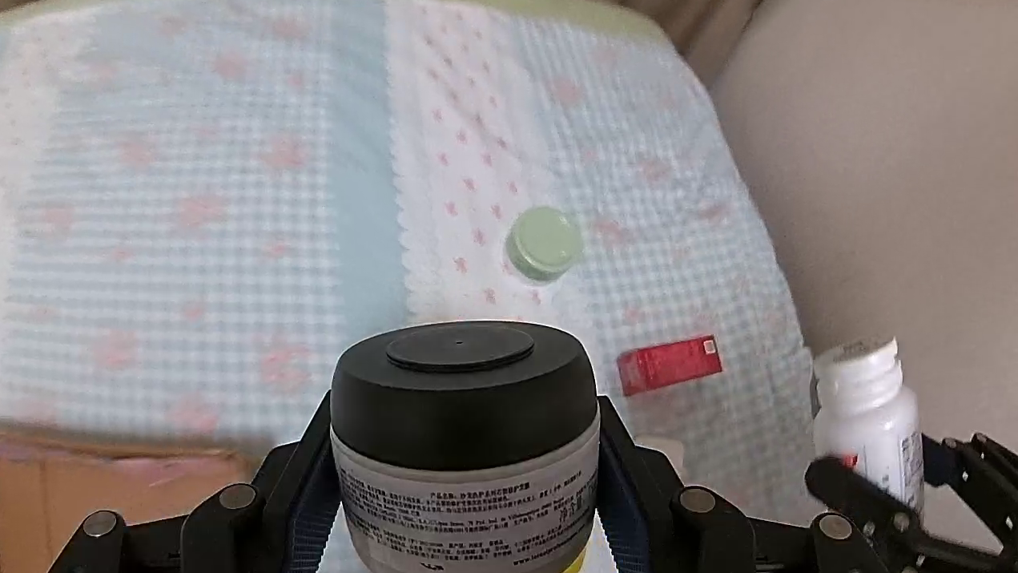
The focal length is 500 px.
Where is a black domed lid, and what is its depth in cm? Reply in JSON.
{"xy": [461, 406], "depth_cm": 7.7}
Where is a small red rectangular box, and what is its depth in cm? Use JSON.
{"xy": [669, 365], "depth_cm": 45.4}
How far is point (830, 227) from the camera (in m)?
0.633
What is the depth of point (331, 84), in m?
0.520
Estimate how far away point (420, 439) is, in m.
0.076
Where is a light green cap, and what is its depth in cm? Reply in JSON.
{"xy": [542, 247], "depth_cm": 46.9}
